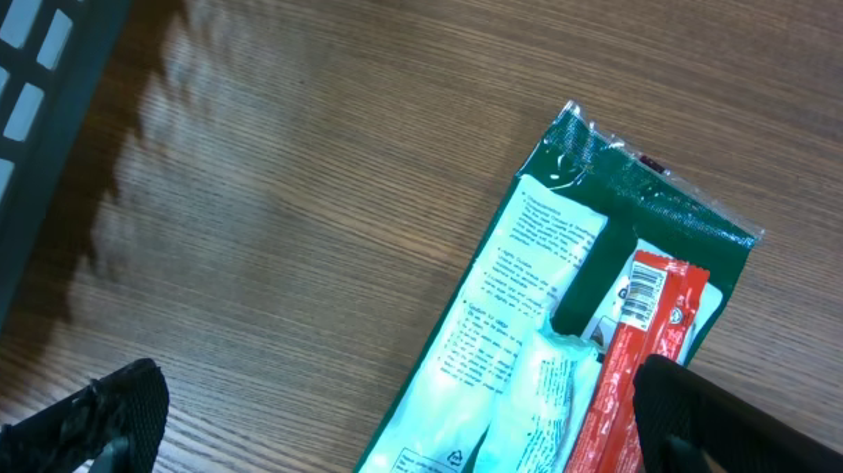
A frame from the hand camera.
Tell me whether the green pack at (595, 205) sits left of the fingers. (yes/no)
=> no
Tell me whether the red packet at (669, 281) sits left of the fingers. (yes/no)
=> no
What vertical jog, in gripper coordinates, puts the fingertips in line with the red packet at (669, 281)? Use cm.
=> 5.8 down
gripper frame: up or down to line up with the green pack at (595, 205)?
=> down
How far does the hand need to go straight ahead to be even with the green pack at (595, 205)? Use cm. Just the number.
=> 15.9
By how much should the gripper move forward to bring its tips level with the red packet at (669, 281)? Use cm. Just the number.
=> 12.8
